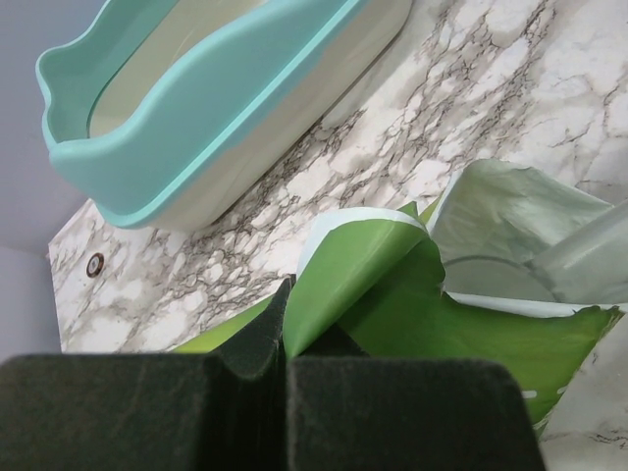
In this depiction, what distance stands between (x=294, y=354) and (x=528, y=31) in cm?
41.1

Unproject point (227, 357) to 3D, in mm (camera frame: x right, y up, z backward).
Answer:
(-18, -24, -77)

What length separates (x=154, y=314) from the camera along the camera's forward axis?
0.49m

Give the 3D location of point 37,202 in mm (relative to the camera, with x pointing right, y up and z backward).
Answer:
(-481, 65, -655)

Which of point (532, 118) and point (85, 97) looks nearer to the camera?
point (532, 118)

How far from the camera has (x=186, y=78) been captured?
343 mm

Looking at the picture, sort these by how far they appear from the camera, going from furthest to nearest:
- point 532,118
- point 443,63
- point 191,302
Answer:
point 191,302, point 443,63, point 532,118

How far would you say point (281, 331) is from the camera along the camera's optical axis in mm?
94

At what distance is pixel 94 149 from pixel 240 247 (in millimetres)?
180

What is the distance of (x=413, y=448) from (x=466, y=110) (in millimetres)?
388

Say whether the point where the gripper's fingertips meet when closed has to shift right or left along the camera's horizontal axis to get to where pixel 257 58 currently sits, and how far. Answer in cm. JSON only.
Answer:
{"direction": "left", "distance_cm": 4.9}

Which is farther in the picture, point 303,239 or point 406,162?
point 303,239

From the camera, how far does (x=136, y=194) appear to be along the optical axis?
39.4cm

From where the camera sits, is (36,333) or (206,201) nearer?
(206,201)

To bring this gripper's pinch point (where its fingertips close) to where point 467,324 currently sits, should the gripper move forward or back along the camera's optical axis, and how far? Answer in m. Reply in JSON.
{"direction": "back", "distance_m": 0.019}

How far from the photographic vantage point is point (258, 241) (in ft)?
1.45

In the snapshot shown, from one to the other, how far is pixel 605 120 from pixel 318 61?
0.25 metres

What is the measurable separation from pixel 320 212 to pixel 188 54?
0.19m

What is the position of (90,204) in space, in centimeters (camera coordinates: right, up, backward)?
(-40.1, 6.3, -67.6)

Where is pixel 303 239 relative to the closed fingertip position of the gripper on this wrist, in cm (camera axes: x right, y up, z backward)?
(-0.7, 1.9, -26.2)

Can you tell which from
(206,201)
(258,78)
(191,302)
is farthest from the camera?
(191,302)

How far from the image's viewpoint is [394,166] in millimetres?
384

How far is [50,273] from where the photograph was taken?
69.8cm

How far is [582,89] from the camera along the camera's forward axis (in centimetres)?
31.7

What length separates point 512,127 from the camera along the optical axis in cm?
33.6

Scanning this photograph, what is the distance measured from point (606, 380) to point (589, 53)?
0.27 m

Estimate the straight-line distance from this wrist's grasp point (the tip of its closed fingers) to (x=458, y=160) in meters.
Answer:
0.26
